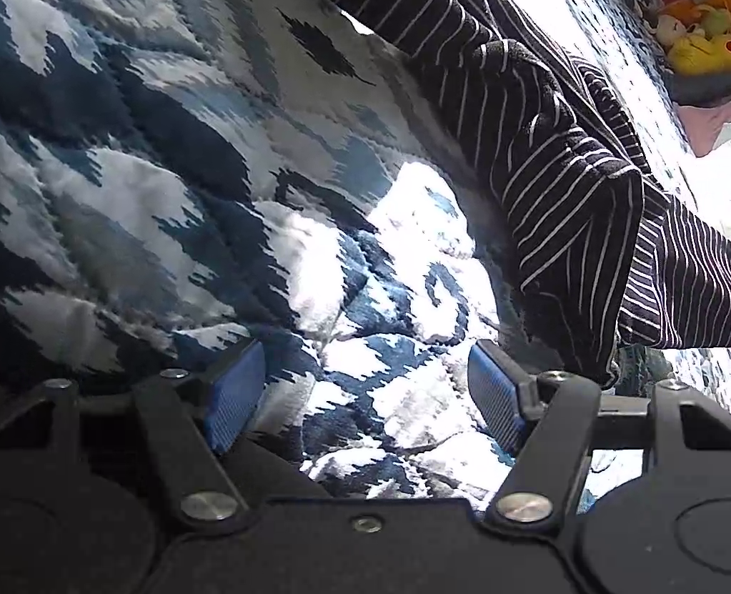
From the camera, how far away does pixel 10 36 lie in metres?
0.116

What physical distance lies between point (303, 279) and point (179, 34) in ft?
0.320

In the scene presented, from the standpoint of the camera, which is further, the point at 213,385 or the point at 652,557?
the point at 213,385

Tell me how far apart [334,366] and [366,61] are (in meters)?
0.147

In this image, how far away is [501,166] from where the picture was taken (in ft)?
0.865

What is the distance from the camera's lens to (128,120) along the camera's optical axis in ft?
0.471

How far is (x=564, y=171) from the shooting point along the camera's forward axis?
0.241 meters

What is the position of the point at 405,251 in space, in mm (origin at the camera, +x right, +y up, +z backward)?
(16, 18, -218)

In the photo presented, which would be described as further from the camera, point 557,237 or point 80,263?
point 557,237

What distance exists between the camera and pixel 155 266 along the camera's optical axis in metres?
0.142

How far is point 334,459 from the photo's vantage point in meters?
0.173

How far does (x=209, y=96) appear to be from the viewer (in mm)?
164

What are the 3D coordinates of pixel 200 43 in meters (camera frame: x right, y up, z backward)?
(-0.060, 0.089, -0.169)

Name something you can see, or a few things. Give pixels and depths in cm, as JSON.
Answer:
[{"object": "quilt", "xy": [30, 103], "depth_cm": 12.0}, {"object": "striped garment", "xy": [516, 124], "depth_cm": 25.2}]

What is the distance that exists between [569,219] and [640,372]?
19.2 centimetres

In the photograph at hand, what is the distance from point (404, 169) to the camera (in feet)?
0.760

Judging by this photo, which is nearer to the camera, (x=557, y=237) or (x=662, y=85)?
(x=557, y=237)

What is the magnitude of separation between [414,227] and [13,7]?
177mm
